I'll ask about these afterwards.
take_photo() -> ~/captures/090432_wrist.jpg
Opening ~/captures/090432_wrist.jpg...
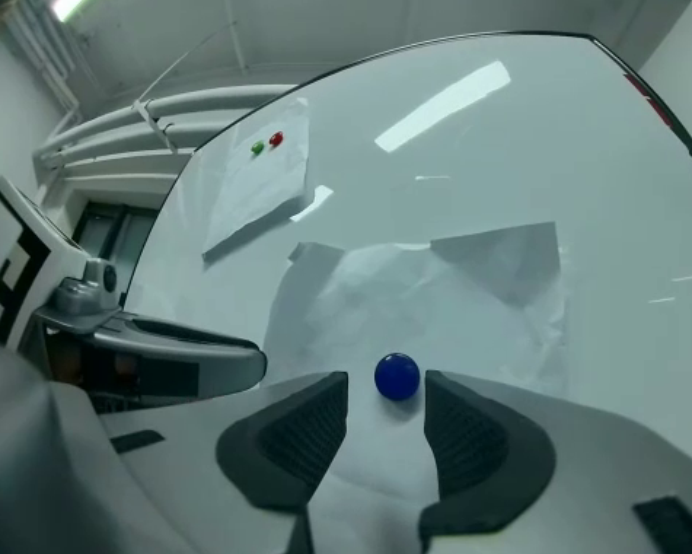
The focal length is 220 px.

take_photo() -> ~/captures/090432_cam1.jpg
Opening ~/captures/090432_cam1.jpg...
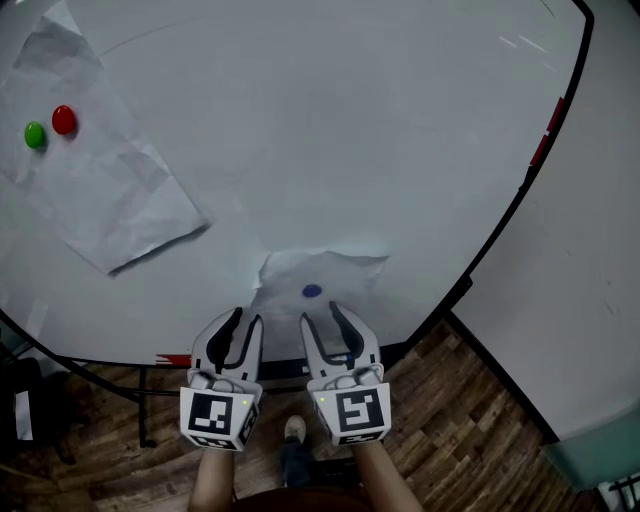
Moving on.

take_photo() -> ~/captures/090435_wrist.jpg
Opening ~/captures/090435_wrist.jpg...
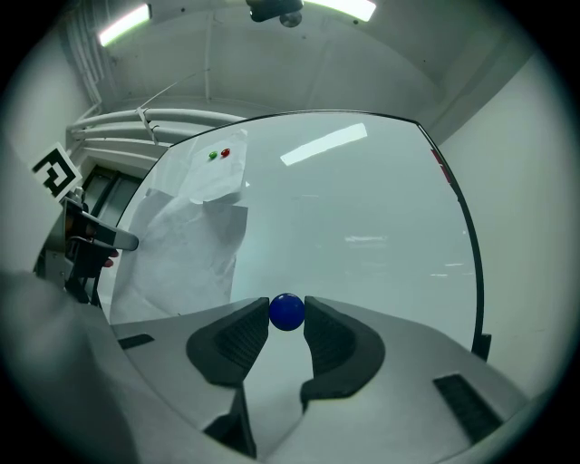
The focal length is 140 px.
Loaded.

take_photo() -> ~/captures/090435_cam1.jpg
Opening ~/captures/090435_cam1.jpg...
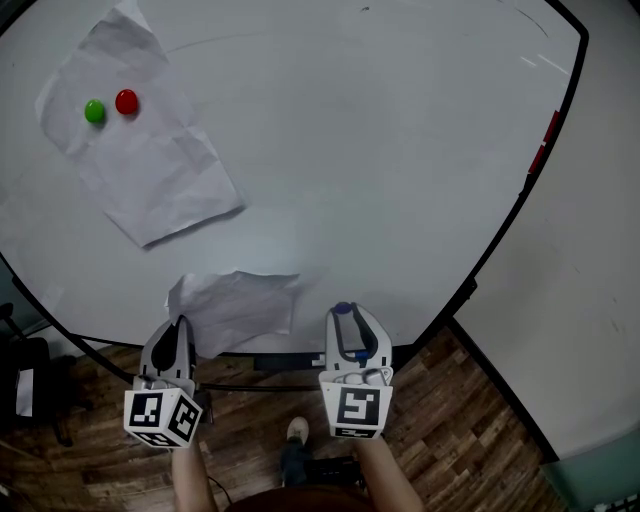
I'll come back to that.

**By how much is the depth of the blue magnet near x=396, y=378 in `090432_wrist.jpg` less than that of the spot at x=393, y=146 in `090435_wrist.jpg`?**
118 mm

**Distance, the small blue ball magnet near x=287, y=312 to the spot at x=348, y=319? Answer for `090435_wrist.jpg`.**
around 50 mm

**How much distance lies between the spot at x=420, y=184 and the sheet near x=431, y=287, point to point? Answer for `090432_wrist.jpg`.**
around 94 mm

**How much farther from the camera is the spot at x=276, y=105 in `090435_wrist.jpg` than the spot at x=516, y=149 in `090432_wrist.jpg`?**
1381 mm

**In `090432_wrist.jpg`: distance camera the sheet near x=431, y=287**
around 139 mm

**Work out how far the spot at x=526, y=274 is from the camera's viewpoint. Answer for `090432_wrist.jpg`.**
around 110 mm

